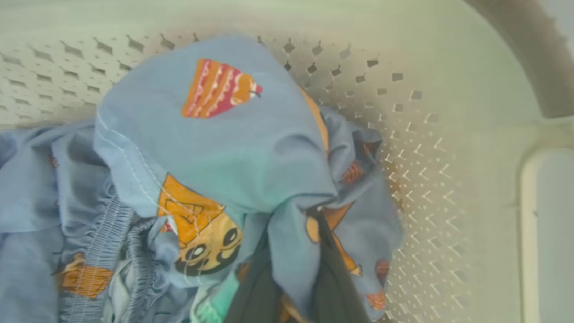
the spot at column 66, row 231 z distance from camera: 0.144 metres
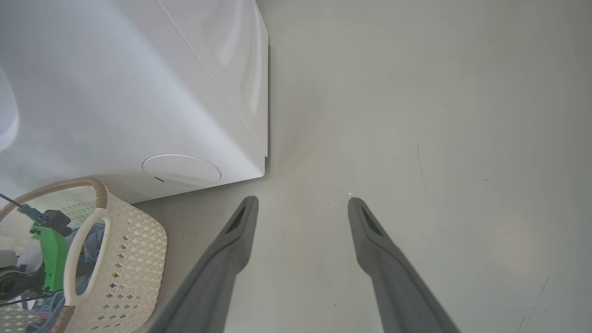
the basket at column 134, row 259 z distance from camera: 0.299 metres
